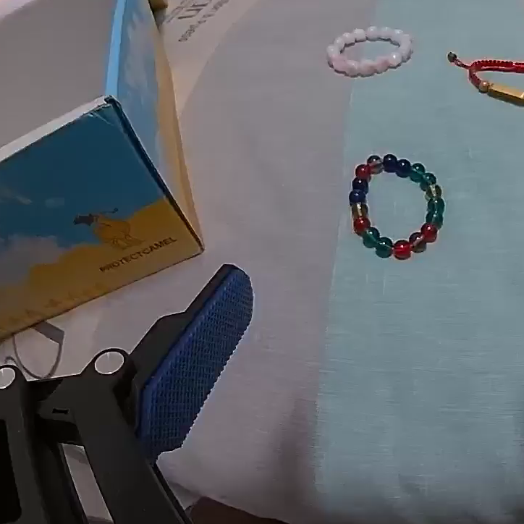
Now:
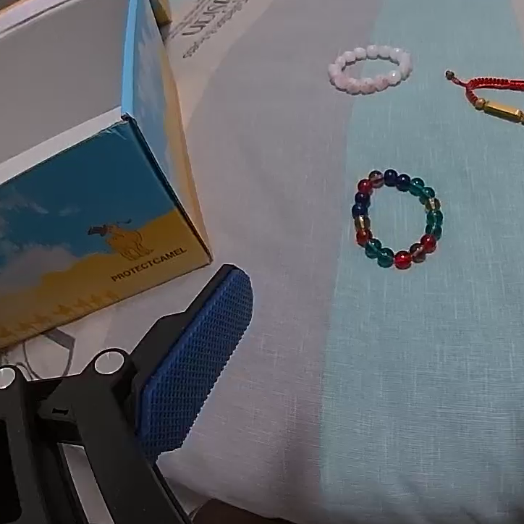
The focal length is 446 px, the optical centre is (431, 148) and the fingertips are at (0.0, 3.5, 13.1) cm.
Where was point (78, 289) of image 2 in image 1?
[68, 283]
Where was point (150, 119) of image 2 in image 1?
[139, 103]
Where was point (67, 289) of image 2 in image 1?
[57, 283]
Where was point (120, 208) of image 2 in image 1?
[107, 196]
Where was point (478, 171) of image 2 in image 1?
[482, 156]
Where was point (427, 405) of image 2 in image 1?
[430, 404]
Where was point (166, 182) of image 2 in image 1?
[153, 168]
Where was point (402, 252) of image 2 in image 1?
[401, 242]
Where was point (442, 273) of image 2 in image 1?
[445, 264]
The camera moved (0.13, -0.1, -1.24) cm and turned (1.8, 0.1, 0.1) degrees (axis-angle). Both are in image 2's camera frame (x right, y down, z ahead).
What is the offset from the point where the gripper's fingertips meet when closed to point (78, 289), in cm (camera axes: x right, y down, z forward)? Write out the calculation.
In image 1: (68, 283)
Lens distortion: too large to triangulate
Estimated depth ≈ 19.4 cm
Right of the camera ≈ -21.1 cm
Down from the camera ≈ 8.4 cm
Offset = (right, down, depth) - fingertips = (-21.1, 8.4, 19.4) - (0.0, 3.5, 13.1) = (-21.1, 4.9, 6.3) cm
Between the fingers? no
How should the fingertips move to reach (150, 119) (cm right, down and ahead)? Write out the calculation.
In image 1: (139, 103)
Lens distortion: too large to triangulate
Estimated depth ≈ 21.0 cm
Right of the camera ≈ -15.4 cm
Down from the camera ≈ -1.6 cm
Offset = (right, down, depth) - fingertips = (-15.4, -1.6, 21.0) - (0.0, 3.5, 13.1) = (-15.4, -5.1, 7.9) cm
Between the fingers? no
